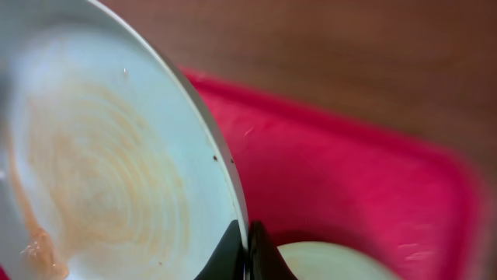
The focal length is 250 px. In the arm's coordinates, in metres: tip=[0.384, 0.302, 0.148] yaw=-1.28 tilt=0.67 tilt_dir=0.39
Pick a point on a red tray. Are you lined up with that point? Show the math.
Red tray: at (351, 186)
Going straight down, the gripper lands at: (259, 212)
Gap right in the picture ≈ 0.087 m
Gap up in the picture ≈ 0.025 m
Picture right, in the arm's axes = (cos(yaw), sin(yaw)) = (cos(-1.28), sin(-1.28)) = (0.287, -0.958)
Picture up, in the arm's axes = (-sin(yaw), cos(yaw)) = (0.958, 0.287)
Move = gap right * picture right + gap up * picture up = 0.087 * (0.287, -0.958) + 0.025 * (0.958, 0.287) = (0.049, -0.076) m
Goal = tip + move = (0.384, 0.302) + (0.049, -0.076) = (0.433, 0.226) m
Length of the move = sqrt(0.049^2 + (-0.076)^2) = 0.090 m
Lined up (within 0.02 m)? 0.090 >= 0.02, so no
